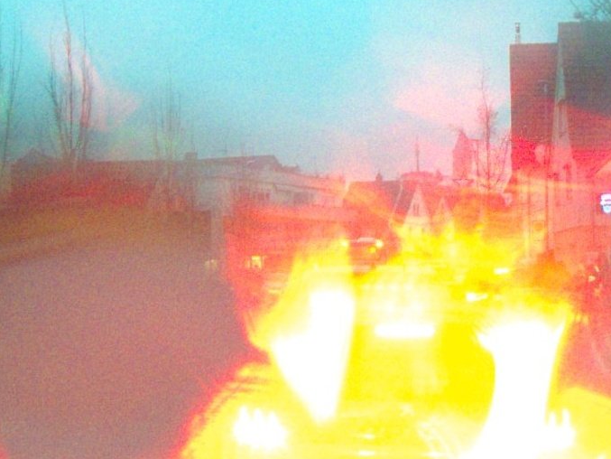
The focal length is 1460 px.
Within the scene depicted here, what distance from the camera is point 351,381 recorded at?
5.90 metres

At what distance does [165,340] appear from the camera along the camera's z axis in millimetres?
32592

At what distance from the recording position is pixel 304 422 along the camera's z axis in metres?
6.07

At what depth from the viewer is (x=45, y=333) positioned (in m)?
24.3

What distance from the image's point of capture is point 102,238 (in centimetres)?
7287

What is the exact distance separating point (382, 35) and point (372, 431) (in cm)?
155

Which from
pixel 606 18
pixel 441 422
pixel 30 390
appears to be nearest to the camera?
pixel 441 422

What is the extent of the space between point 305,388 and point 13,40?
20.3 metres

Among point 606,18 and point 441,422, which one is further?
point 606,18

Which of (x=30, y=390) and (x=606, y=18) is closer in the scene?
(x=606, y=18)

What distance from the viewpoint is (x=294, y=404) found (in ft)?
19.7

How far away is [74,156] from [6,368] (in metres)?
10.2

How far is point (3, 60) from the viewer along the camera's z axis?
83.6ft

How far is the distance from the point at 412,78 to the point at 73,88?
2622 cm

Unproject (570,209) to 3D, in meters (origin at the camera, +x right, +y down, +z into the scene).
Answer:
(9.55, -0.72, 52.02)

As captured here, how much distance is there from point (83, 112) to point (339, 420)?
85.6 feet

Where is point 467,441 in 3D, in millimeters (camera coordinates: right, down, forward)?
(661, 820, 5871)

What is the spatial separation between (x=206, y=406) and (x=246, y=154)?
239ft

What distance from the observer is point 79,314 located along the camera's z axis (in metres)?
28.4

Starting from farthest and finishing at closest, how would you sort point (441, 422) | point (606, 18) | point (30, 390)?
point (30, 390)
point (606, 18)
point (441, 422)

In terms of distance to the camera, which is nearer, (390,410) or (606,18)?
(390,410)

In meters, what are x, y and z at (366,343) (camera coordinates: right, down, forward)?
(0.26, 0.46, 6.17)

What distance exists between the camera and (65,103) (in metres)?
31.4
